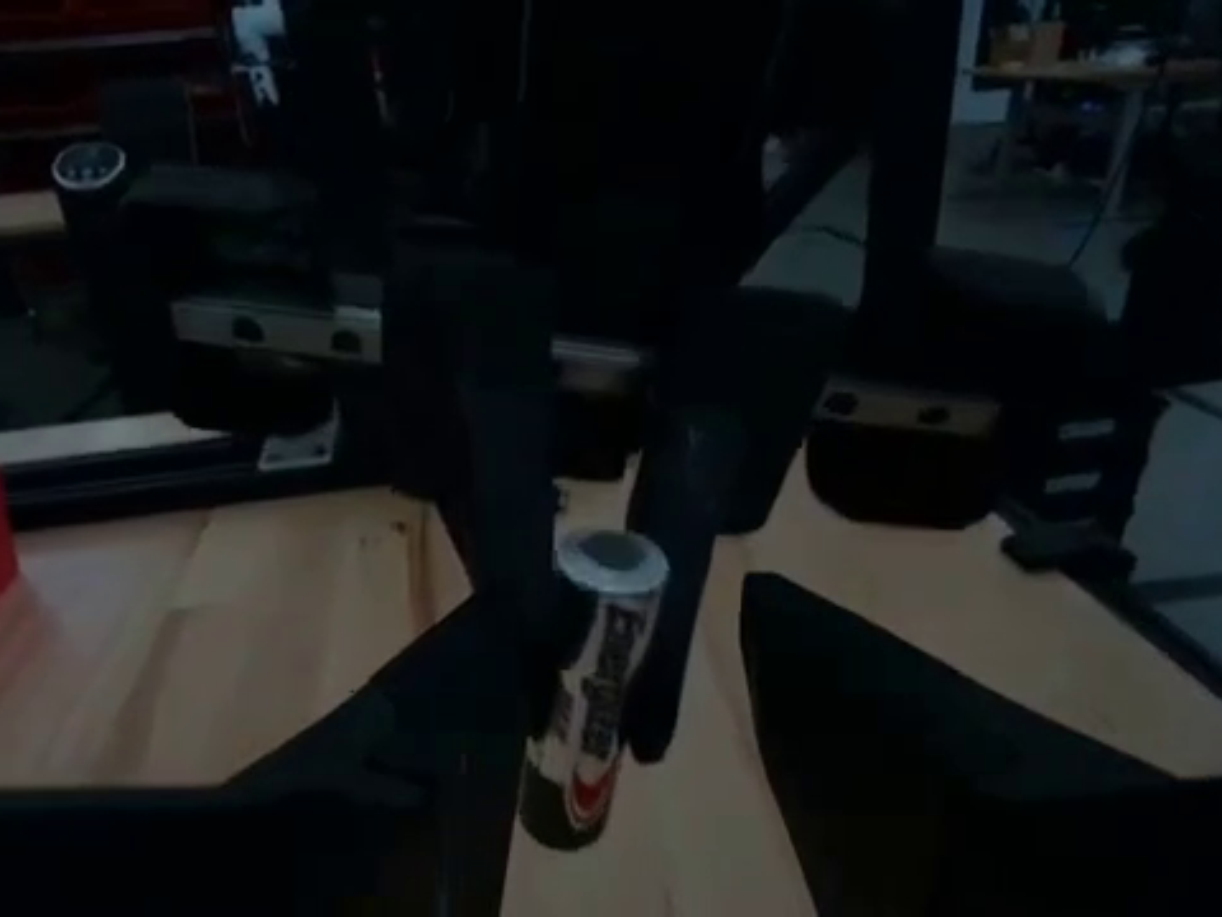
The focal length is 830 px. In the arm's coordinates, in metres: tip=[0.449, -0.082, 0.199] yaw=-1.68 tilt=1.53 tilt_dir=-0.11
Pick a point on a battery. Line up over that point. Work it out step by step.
Battery: at (612, 561)
Where the gripper would land: (639, 610)
Offset right in the picture ≈ -0.003 m
Offset up in the picture ≈ 0.007 m
Picture right, in the arm's axes = (cos(yaw), sin(yaw)) = (cos(-1.68), sin(-1.68)) = (-0.109, -0.994)
Picture up, in the arm's axes = (-sin(yaw), cos(yaw)) = (0.994, -0.109)
Move = offset right × picture right + offset up × picture up = -0.003 × (-0.109, -0.994) + 0.007 × (0.994, -0.109) = (0.007, 0.002) m
New position = tip + move = (0.449, -0.082) + (0.007, 0.002) = (0.456, -0.080) m
Distance to move = √(0.007² + 0.002²) = 0.007 m
Already lined up (within 0.02 m)? 0.007 < 0.02, so yes
